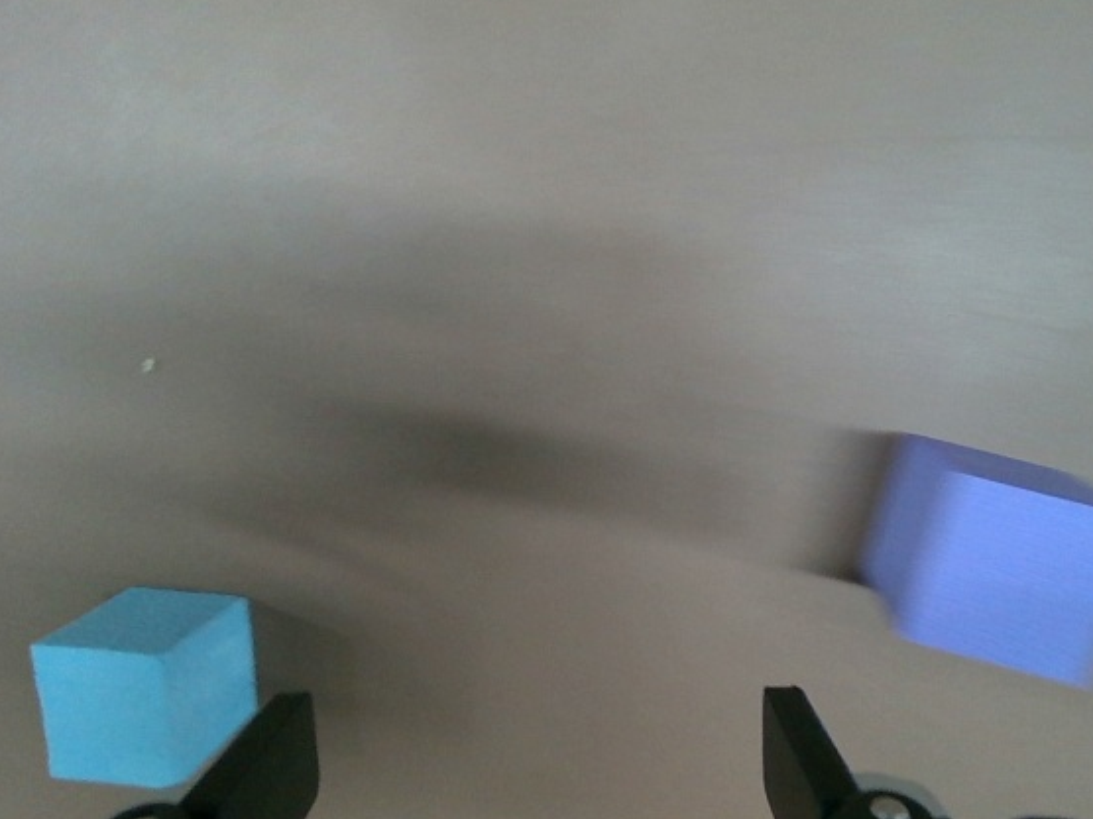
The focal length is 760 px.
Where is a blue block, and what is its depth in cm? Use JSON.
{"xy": [146, 690], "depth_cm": 30.3}
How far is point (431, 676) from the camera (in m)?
0.345
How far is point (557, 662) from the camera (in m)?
0.335
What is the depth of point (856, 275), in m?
0.283
